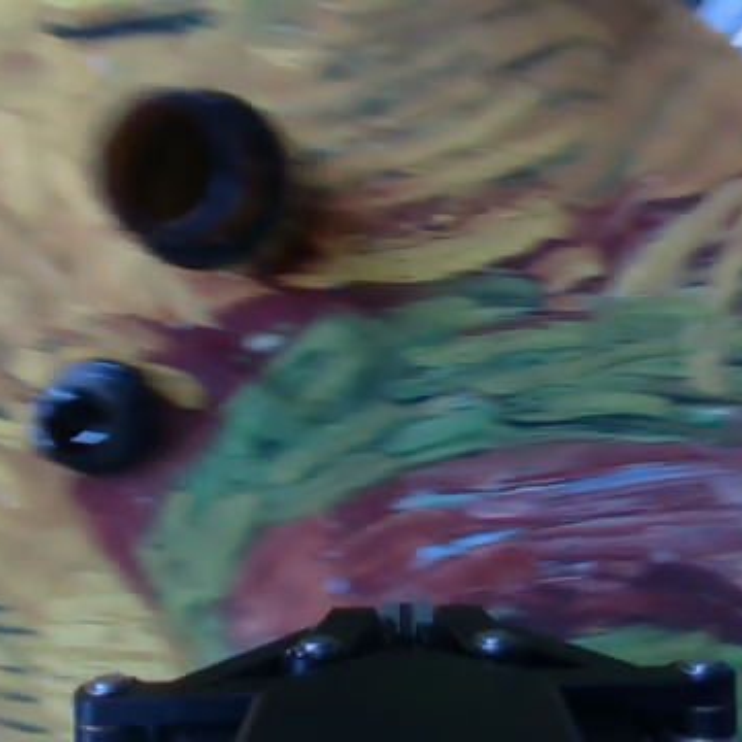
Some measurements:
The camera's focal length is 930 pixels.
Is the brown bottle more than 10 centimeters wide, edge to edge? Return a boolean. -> False
